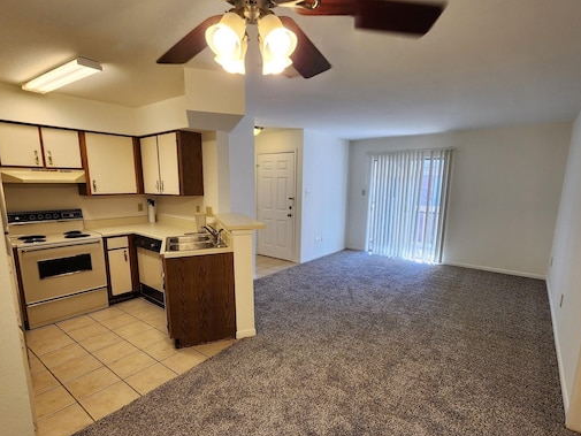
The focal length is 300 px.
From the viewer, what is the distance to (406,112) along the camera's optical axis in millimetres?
3649

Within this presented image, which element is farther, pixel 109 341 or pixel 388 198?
pixel 388 198

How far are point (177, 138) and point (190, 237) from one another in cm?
113

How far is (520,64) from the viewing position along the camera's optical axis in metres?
2.23

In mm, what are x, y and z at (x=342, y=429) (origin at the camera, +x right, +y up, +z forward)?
(307, -1252, 1695)

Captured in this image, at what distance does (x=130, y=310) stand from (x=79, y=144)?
189 centimetres

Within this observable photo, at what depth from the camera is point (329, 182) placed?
580cm

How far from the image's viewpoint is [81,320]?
307 centimetres

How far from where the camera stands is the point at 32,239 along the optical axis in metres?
3.00

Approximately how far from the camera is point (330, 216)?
597 centimetres

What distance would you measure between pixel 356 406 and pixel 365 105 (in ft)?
9.48

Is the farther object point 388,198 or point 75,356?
point 388,198

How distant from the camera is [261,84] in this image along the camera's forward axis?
2.79 m

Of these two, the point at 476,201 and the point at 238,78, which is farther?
the point at 476,201

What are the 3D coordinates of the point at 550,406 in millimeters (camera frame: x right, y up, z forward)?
(1703, -1239, 1872)

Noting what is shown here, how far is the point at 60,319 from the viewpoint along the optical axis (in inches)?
120

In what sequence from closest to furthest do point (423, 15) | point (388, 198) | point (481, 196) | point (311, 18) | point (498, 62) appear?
point (423, 15) < point (311, 18) < point (498, 62) < point (481, 196) < point (388, 198)

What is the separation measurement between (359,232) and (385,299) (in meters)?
2.74

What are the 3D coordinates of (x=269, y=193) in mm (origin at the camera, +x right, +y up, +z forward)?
(-374, 420, 5632)

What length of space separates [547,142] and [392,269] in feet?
9.15

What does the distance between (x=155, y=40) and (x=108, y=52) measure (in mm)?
442

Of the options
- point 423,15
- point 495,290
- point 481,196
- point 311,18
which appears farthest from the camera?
point 481,196

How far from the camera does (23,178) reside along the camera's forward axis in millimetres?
2959
